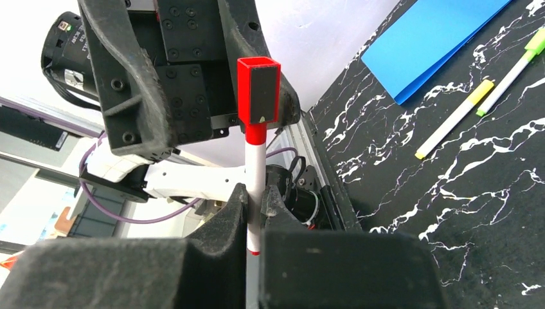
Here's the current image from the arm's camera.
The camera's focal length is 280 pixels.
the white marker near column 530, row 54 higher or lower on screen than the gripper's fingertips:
Higher
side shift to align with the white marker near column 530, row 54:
Right: 0.297 metres
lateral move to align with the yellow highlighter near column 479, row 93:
Right: 0.264 metres
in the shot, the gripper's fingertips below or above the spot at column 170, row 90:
Below
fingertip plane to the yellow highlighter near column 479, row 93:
0.192 metres
